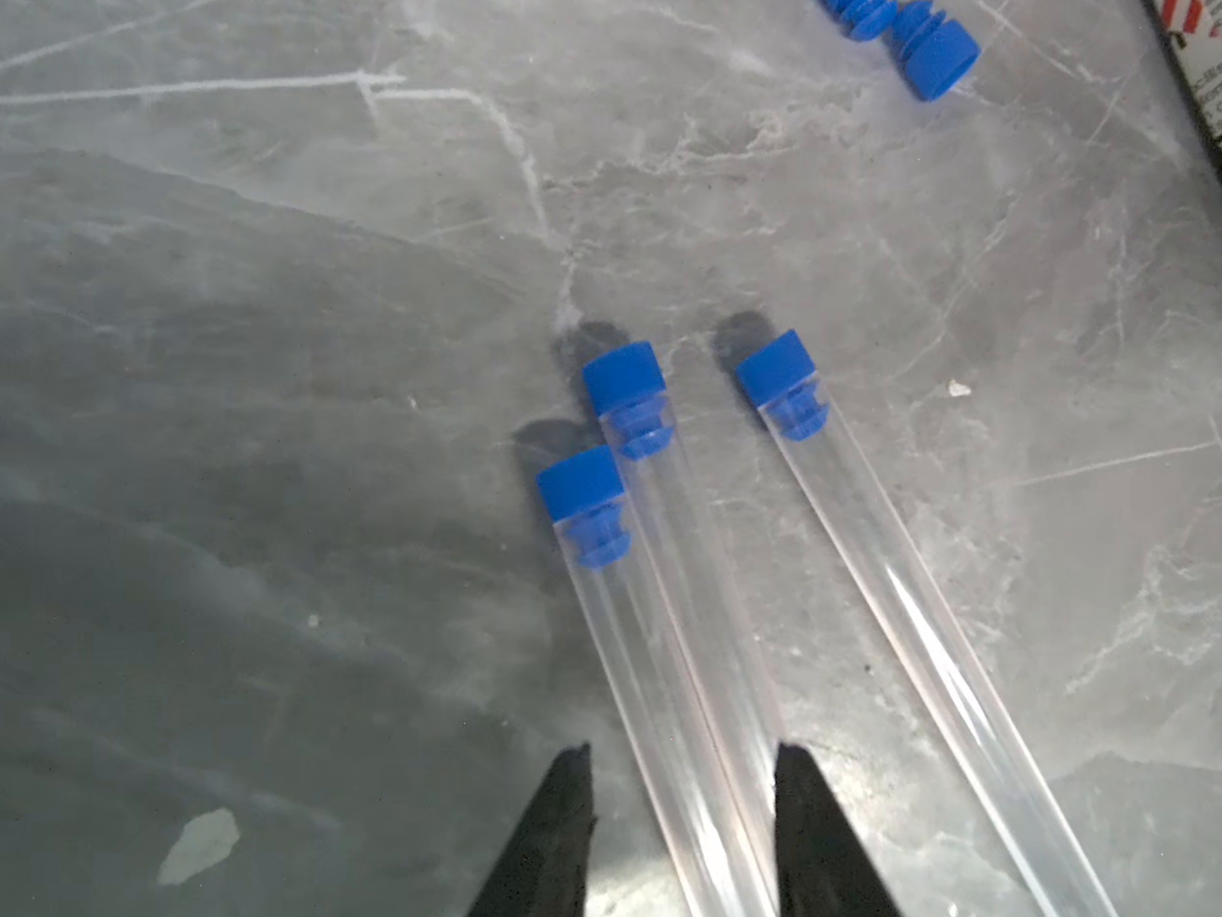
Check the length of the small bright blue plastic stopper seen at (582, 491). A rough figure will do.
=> ~2 cm
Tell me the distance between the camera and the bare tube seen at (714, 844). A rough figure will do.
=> ~14 cm
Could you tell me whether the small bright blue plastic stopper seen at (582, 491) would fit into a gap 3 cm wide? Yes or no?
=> Yes
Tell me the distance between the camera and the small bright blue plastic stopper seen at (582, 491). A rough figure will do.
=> ~13 cm
